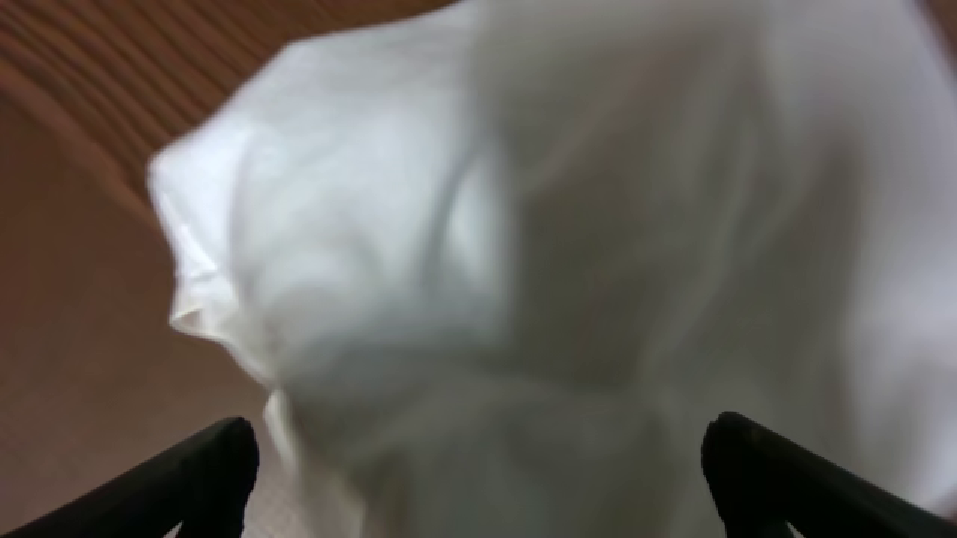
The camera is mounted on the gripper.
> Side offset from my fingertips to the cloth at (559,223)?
0.030 m to the right
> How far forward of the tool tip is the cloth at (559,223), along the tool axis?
0.103 m
